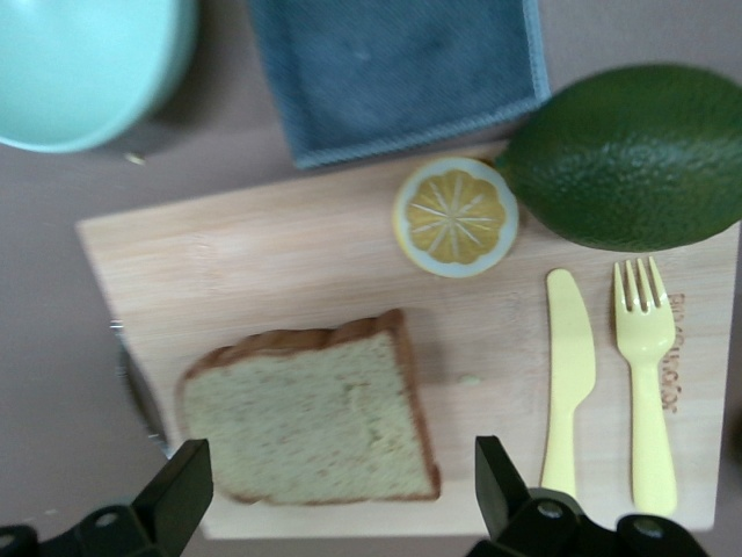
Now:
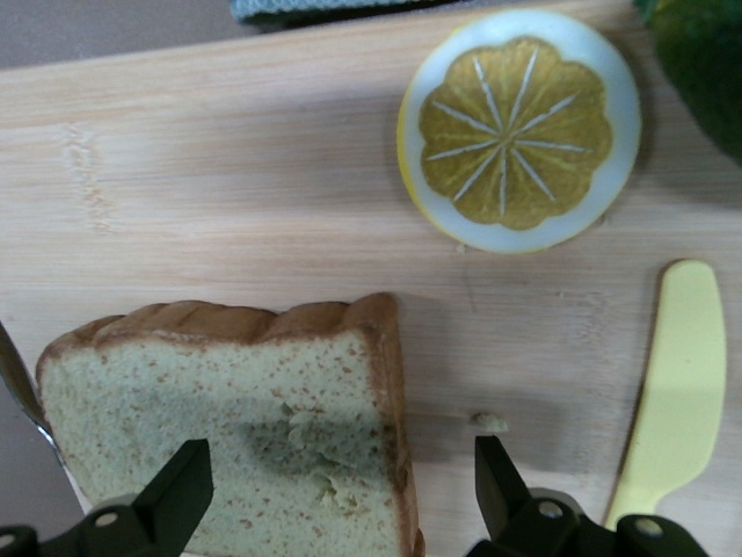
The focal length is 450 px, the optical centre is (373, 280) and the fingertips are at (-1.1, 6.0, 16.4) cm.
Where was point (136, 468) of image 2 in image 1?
[244, 447]
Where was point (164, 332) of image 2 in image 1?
[265, 350]
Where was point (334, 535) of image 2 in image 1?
[382, 469]
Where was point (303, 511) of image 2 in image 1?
[360, 455]
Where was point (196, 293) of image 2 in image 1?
[277, 324]
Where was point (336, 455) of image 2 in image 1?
[378, 412]
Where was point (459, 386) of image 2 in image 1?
[447, 359]
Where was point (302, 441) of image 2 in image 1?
[356, 406]
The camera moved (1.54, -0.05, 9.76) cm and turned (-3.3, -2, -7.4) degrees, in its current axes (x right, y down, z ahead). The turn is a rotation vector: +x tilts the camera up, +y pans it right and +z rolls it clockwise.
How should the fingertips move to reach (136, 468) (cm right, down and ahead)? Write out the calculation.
Same point in image 1: (244, 447)
Lens distortion: small
With the camera's turn undone = (244, 447) rotated by (3.3, 2, 7.4) degrees = (245, 400)
Shift in x = 245 - 136 = 109 px
Pixels from centre = 245 - 373 = -128 px
Depth = (focal length × move right - pixels from centre × move ahead) / shift = (450 × 1.54 - (-128) × 9.76) / 109 = (693 - (-1249.28)) / 109 = 1942.28 / 109 = 17.8 cm
Right of the camera = (x - centre x) × depth / focal length = (136 - 373) × 17.8 / 450 = -9.4 cm
Down from the camera = (y - centre y) × depth / focal length = (468 - 280) × 17.8 / 450 = 7.4 cm
From the fingertips = (right, down, depth) - fingertips = (-9.4, 7.4, 17.8) - (-1.1, 6.0, 16.4) = (-8.3, 1.4, 1.4) cm
Is that point where the fingertips would close? no
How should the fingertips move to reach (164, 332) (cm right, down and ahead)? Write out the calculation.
Same point in image 1: (265, 350)
Lens distortion: small
With the camera's turn undone = (265, 350) rotated by (3.3, 2, 7.4) degrees = (276, 310)
Shift in x = 276 - 164 = 112 px
Pixels from centre = 276 - 373 = -97 px
Depth = (focal length × move right - pixels from centre × move ahead) / shift = (450 × 1.54 - (-97) × 9.76) / 112 = (693 - (-946.72)) / 112 = 1639.72 / 112 = 14.6 cm
Right of the camera = (x - centre x) × depth / focal length = (164 - 373) × 14.6 / 450 = -6.8 cm
Down from the camera = (y - centre y) × depth / focal length = (332 - 280) × 14.6 / 450 = 1.7 cm
From the fingertips = (right, down, depth) - fingertips = (-6.8, 1.7, 14.6) - (-1.1, 6.0, 16.4) = (-5.7, -4.3, -1.8) cm
Is that point where the fingertips would close? no
